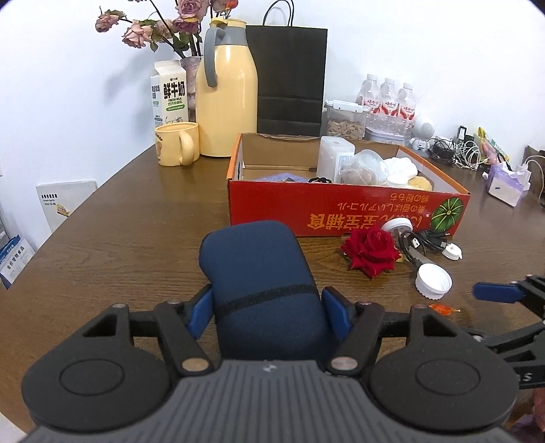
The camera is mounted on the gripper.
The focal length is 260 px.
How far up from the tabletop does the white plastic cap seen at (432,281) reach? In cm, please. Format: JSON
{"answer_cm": 1.7}
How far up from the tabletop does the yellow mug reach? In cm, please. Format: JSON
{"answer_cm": 7.7}
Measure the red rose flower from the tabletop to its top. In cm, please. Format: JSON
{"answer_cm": 3.5}
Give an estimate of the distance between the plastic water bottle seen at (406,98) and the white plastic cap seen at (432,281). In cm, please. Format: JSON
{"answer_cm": 69.2}
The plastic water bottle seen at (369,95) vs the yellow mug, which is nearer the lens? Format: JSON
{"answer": "yellow mug"}
